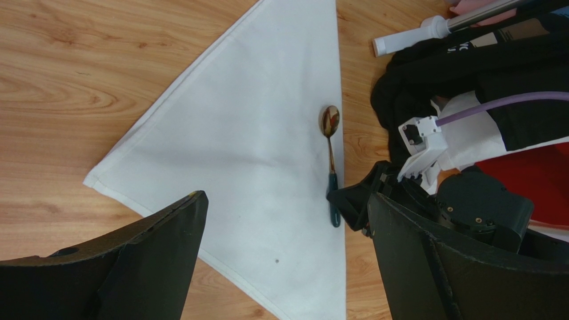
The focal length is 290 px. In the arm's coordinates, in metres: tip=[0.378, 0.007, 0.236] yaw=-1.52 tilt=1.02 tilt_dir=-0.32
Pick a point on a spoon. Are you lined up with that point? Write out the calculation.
Spoon: at (330, 150)
Going straight down, the gripper lands at: (192, 185)
Gap right in the image: about 0.207 m
Gap up in the image: about 0.052 m
Image right, in the arm's axes = (cos(yaw), sin(yaw)) = (cos(-1.52), sin(-1.52)) = (0.051, -0.999)
Image up, in the arm's axes = (-sin(yaw), cos(yaw)) = (0.999, 0.051)
Move = gap right * image right + gap up * image up = 0.207 * (0.051, -0.999) + 0.052 * (0.999, 0.051) = (0.063, -0.204) m
Target = tip + move = (0.378, 0.007) + (0.063, -0.204) = (0.441, -0.197) m
Length of the move = sqrt(0.063^2 + (-0.204)^2) = 0.214 m
Lined up (within 0.02 m)? 0.214 >= 0.02, so no
